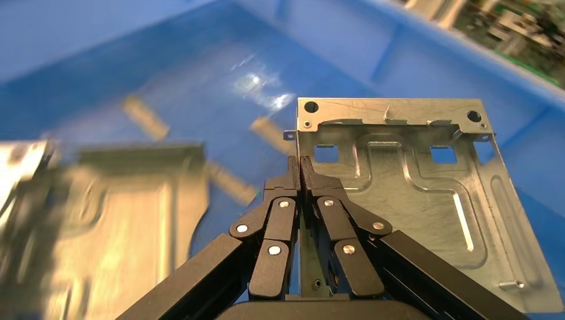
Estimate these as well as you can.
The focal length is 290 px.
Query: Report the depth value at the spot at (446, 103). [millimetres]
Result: 183 mm or so.
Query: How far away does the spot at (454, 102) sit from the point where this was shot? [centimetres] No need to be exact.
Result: Depth: 18 cm.
